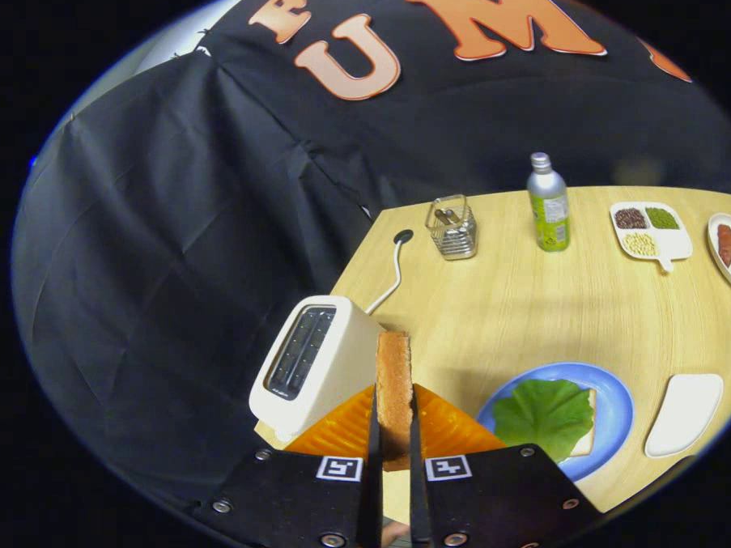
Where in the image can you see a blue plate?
(615,399)

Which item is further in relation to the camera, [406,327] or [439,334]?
[406,327]

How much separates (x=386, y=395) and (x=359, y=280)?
1.751 ft

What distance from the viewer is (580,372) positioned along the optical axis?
0.694 feet

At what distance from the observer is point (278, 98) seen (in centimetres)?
73.6

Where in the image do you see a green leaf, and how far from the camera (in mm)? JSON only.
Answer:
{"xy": [544, 415], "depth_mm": 204}

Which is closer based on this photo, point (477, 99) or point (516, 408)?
point (516, 408)

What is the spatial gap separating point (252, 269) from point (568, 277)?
2.909ft

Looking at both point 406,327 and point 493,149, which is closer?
point 406,327

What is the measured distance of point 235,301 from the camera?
2.643 feet

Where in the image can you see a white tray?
(685, 413)

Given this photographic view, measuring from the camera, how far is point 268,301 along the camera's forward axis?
0.90 metres

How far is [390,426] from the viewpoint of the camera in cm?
9.6

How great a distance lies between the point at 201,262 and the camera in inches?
28.80

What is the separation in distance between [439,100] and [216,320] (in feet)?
3.14

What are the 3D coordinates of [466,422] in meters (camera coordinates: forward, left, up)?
(0.089, -0.041, -0.072)

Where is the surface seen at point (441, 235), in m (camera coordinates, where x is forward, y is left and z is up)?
(0.472, -0.139, 0.082)

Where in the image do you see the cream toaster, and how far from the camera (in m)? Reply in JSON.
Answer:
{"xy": [312, 363], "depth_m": 0.293}

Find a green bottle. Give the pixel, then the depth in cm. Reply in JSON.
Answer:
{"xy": [548, 205], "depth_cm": 30.3}

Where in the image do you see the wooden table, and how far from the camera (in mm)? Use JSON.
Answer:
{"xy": [518, 310], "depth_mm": 350}

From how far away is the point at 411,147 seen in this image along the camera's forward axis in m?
0.72

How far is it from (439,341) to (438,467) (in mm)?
356

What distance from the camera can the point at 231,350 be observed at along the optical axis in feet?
2.50
